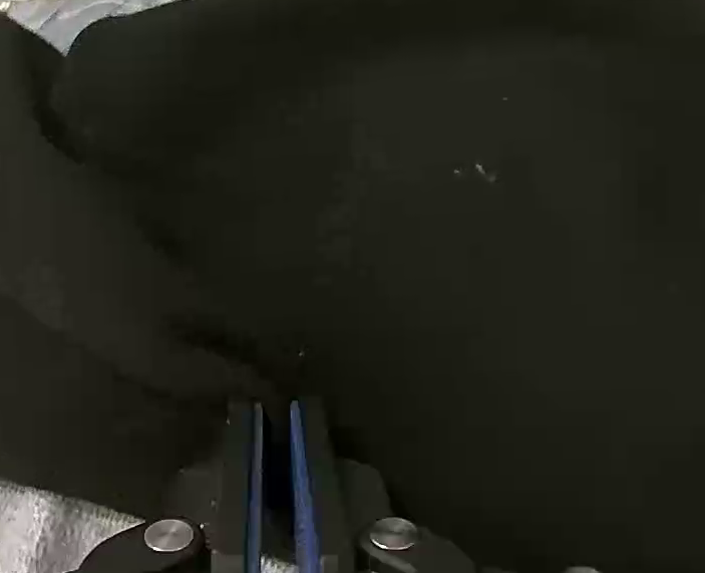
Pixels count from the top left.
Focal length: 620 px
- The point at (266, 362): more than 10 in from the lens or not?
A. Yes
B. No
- B
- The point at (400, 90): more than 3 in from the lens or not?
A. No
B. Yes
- B
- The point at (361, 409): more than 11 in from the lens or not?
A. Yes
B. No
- B
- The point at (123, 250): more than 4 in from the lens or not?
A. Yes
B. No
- A
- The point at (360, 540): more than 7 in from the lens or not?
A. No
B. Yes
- A
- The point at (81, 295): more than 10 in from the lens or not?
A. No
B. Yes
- A
